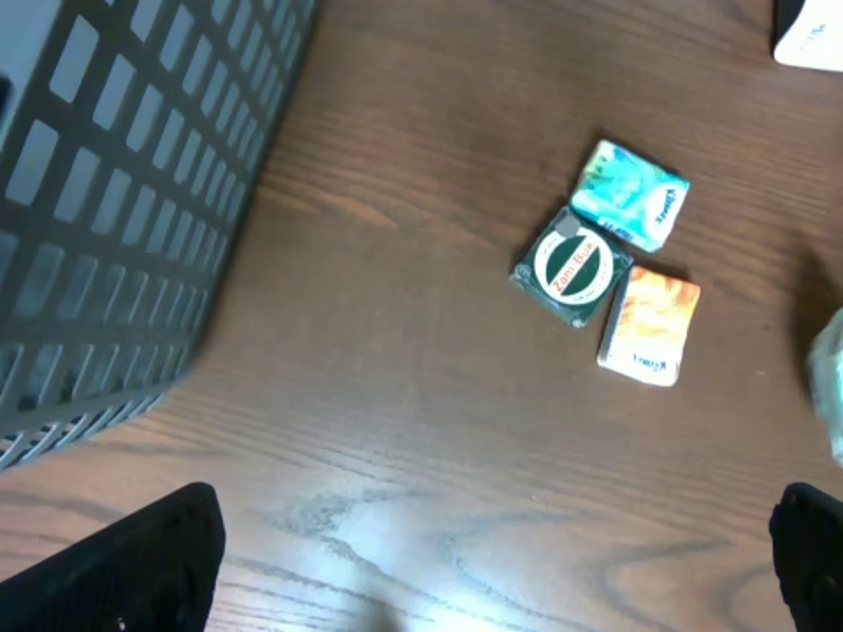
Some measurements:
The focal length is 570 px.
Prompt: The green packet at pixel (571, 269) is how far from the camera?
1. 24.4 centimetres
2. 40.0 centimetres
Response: 2. 40.0 centimetres

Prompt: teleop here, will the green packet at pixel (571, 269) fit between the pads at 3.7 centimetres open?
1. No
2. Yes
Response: 1. No

